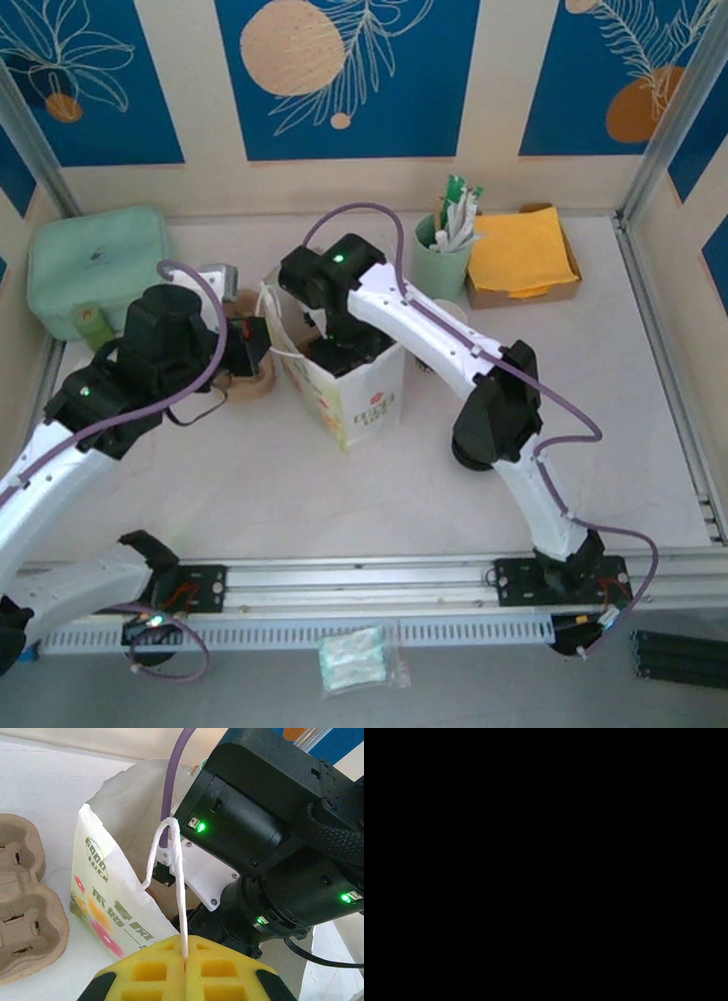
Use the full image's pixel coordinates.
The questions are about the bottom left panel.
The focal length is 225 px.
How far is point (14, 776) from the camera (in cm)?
41.9
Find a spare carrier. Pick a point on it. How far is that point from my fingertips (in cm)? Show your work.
Where the fingertips would meet: at (186, 947), depth ≈ 9.4 cm
Spare carrier: at (23, 898), depth ≈ 27.8 cm
Ahead = object depth - fingertip depth = 27.8 - 9.4 = 18.4 cm
Right of the fingertips ≈ -20.2 cm
Down from the fingertips ≈ 0.9 cm
Total distance = √(ahead² + right² + down²) = √(18.4² + (-20.2)² + 0.9²) = 27.3 cm
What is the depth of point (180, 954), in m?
0.075
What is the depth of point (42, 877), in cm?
36.1
